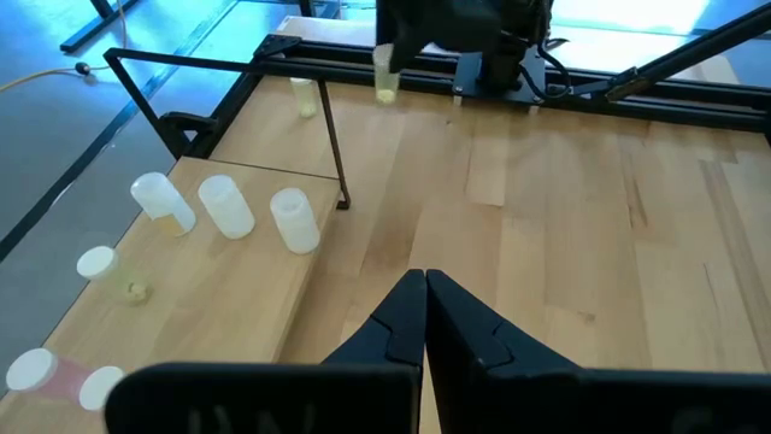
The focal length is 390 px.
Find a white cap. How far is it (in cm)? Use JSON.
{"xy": [33, 368], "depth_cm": 25.6}
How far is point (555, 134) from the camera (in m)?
0.520
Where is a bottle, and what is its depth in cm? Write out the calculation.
Pixel: (164, 205)
Endpoints: (141, 176), (186, 232)
Size in pixels = sqrt((186 - 141)**2 + (232 - 176)**2) = 72 px
True size ~ 6.7 cm
Depth = focal length * true size / size in pixels = 390 * 6.7 / 72 = 36.3 cm
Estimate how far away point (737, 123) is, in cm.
50.8
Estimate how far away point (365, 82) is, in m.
0.581
